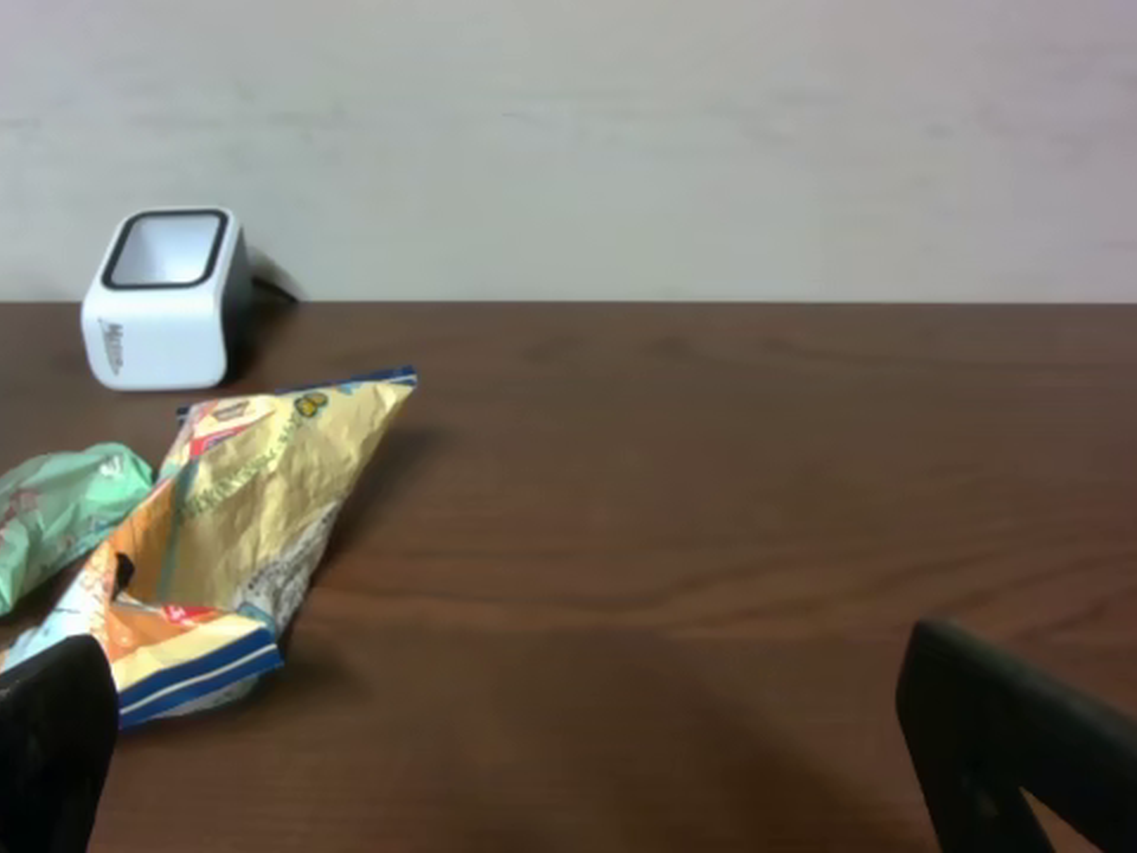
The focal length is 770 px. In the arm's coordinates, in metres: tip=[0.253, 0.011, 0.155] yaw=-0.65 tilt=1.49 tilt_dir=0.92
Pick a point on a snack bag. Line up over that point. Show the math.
Snack bag: pixel (242, 534)
Spot straight below the gripper: below the picture
Error right in the picture ≈ -0.109 m
Error up in the picture ≈ 0.185 m
Picture right, in the arm's axes = (cos(yaw), sin(yaw)) = (cos(-0.65), sin(-0.65)) = (0.796, -0.605)
Picture up, in the arm's axes = (-sin(yaw), cos(yaw)) = (0.605, 0.796)
Move = error right × picture right + error up × picture up = -0.109 × (0.796, -0.605) + 0.185 × (0.605, 0.796) = (0.025, 0.213) m
New position = tip + move = (0.253, 0.011) + (0.025, 0.213) = (0.278, 0.224) m
Distance to move = √(0.025² + 0.213²) = 0.214 m
Already lined up (within 0.02 m)? 0.214 ≥ 0.02, so no
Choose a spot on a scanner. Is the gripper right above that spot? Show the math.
Scanner: pixel (164, 299)
Spot straight below the gripper: below the picture
Error right in the picture ≈ -0.212 m
Error up in the picture ≈ 0.386 m
Picture right, in the arm's axes = (cos(yaw), sin(yaw)) = (cos(-0.65), sin(-0.65)) = (0.796, -0.605)
Picture up, in the arm's axes = (-sin(yaw), cos(yaw)) = (0.605, 0.796)
Move = error right × picture right + error up × picture up = -0.212 × (0.796, -0.605) + 0.386 × (0.605, 0.796) = (0.065, 0.436) m
New position = tip + move = (0.253, 0.011) + (0.065, 0.436) = (0.318, 0.447) m
Distance to move = √(0.065² + 0.436²) = 0.441 m
Lined up (within 0.02 m)? 0.441 ≥ 0.02, so no
